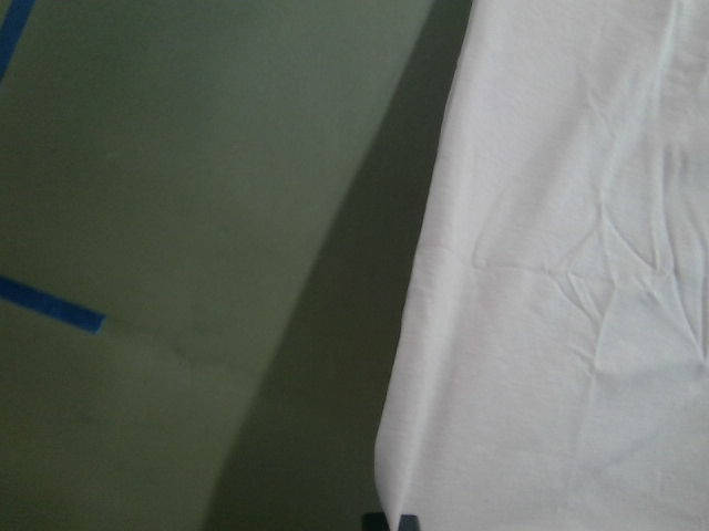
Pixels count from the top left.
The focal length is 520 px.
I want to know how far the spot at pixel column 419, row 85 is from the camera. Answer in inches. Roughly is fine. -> 10 in
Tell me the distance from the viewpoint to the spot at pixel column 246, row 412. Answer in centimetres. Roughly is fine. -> 25 cm
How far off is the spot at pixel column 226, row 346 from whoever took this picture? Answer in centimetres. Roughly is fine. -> 25 cm
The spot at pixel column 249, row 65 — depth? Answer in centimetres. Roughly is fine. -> 25 cm
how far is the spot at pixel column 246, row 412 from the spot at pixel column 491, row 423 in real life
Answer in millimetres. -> 117 mm
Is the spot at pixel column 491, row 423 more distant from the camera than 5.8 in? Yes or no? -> Yes
